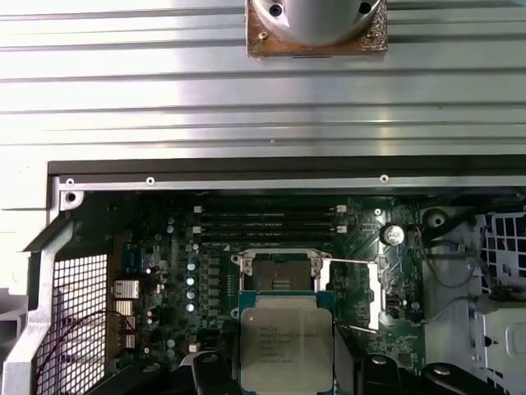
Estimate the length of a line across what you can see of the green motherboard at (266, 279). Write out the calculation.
Actual span ~ 30.4 cm
Opposite edges: (122, 275), (421, 285)
Apparent span = sqrt((421 - 122)**2 + (285 - 275)**2) = 299 px
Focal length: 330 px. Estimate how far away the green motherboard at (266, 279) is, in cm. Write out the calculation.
Distance from the camera = focal length * actual span / apparent span = 330 * 30.4 / 299 = 33.6 cm
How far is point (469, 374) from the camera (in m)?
0.10
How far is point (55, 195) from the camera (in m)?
0.20
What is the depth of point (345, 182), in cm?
18.9
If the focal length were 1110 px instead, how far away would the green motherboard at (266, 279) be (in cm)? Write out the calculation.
Distance from the camera = focal length * actual span / apparent span = 1110 * 30.4 / 299 = 112.9 cm
